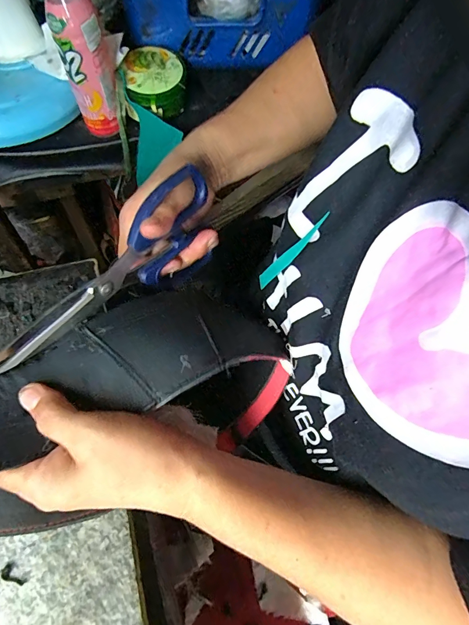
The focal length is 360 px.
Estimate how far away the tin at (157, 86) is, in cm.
53.8
